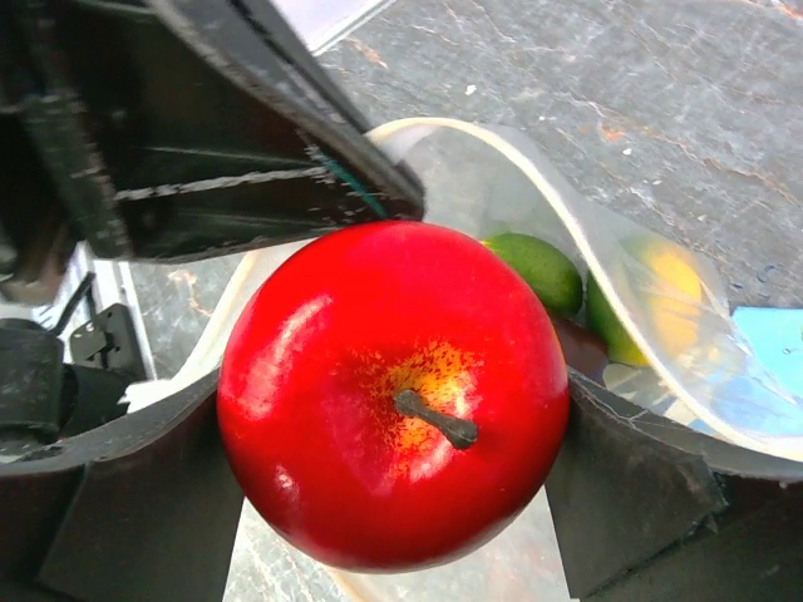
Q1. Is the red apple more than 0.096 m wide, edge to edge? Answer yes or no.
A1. no

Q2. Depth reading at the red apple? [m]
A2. 0.094 m

